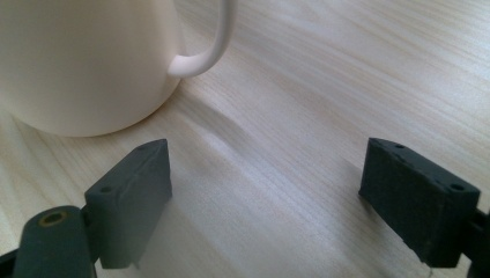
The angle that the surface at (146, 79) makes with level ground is 87 deg.
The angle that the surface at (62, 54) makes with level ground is 87 deg.
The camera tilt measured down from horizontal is 61 deg.
